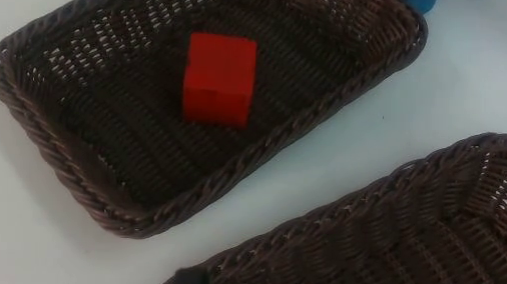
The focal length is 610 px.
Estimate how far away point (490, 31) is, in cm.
56.4
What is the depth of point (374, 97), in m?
0.519
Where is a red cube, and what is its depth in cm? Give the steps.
Pixel: (221, 62)
Opposite edges: (214, 123), (224, 36)
Size in the image = √((224 − 214)² + (123 − 36)²) = 88 px
Actual size ≈ 6.5 cm
Depth = focal length × actual size ÷ size in the image = 610 × 6.5 ÷ 88 = 45.1 cm
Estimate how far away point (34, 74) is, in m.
0.456
